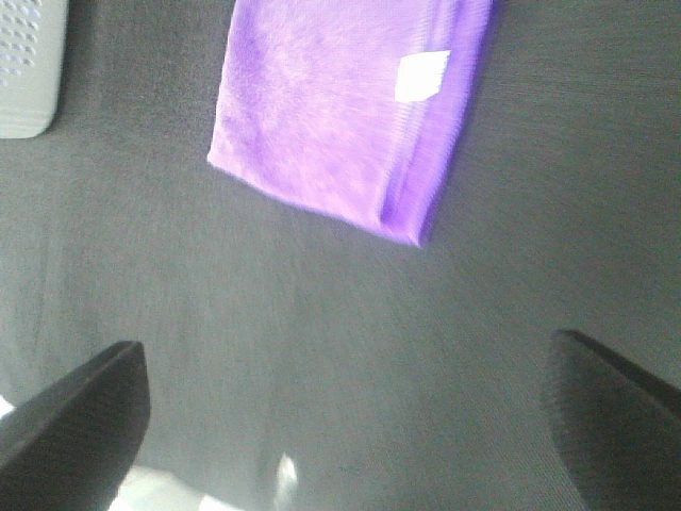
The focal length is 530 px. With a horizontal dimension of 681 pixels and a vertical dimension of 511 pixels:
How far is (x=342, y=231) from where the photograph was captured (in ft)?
1.12

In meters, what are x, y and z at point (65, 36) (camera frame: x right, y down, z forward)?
(-0.232, -0.169, 0.454)

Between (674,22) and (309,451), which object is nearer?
(674,22)

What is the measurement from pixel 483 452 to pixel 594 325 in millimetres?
96

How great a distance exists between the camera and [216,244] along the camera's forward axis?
393 millimetres

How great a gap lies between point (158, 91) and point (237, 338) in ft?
0.65

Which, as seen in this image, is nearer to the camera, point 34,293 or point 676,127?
point 676,127

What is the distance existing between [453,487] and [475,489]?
0.01 metres

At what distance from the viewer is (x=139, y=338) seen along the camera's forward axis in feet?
1.44

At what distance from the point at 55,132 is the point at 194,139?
16.1 centimetres

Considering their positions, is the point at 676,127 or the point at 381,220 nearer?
the point at 676,127

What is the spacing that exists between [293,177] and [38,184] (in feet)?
0.92

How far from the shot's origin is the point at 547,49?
0.28 meters

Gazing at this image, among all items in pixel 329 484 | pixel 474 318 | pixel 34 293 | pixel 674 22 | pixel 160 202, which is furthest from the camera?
pixel 34 293

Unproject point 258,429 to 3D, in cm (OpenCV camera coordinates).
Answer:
(-5.9, 13.8, 38.4)

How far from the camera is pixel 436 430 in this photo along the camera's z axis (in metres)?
0.32

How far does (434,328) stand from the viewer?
314 mm

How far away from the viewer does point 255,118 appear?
362mm

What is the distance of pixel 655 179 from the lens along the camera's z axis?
0.848ft

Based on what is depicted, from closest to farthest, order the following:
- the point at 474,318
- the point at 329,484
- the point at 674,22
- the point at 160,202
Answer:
the point at 674,22
the point at 474,318
the point at 329,484
the point at 160,202

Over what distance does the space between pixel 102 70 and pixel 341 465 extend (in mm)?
357

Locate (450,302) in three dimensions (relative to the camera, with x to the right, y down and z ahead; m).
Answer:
(0.064, 0.038, 0.309)

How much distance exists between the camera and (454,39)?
0.961ft
